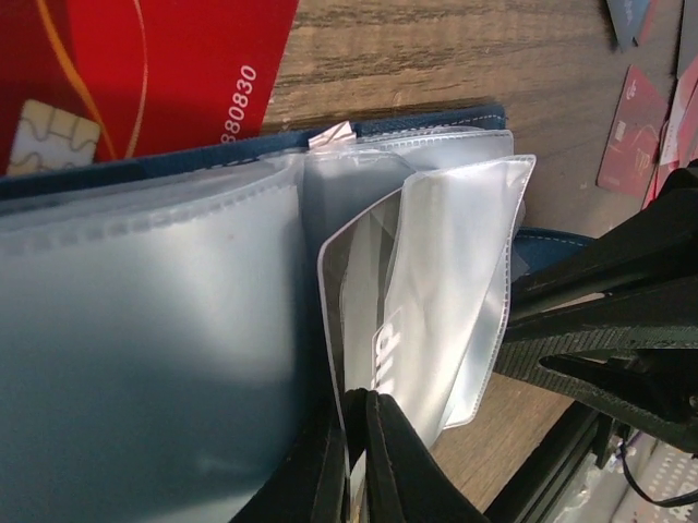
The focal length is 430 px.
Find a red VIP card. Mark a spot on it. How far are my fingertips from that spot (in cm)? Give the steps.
Where the fingertips would meet: at (356, 420), depth ≈ 9.5 cm
Red VIP card: at (628, 162), depth ≈ 22.1 cm
Forward = object depth − fingertip depth = 22.1 − 9.5 = 12.6 cm
Right of the fingertips ≈ 14.3 cm
Down from the fingertips ≈ -8.8 cm
Total distance = √(forward² + right² + down²) = √(12.6² + 14.3² + (-8.8)²) = 21.0 cm
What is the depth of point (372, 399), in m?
0.089
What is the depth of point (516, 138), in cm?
13.5
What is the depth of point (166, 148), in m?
0.063
